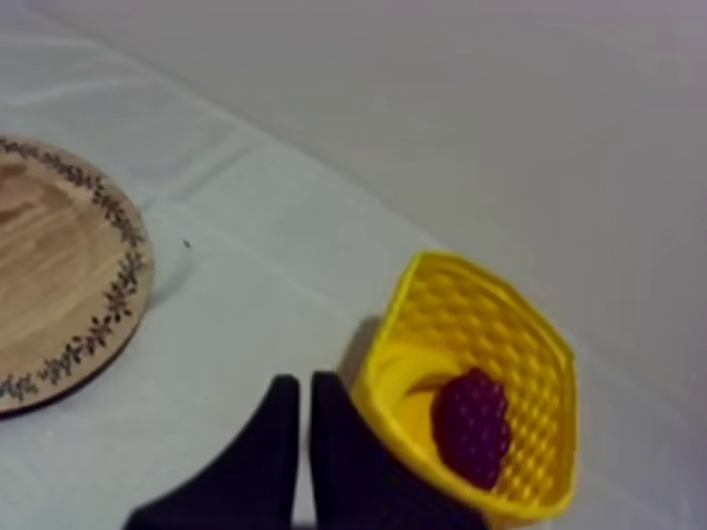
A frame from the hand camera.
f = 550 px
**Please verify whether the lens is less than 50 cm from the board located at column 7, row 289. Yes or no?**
Yes

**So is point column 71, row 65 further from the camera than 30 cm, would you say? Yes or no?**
Yes

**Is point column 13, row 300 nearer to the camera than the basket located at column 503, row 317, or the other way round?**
point column 13, row 300

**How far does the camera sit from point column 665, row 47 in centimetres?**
50.4

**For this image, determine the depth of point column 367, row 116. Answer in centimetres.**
63.6

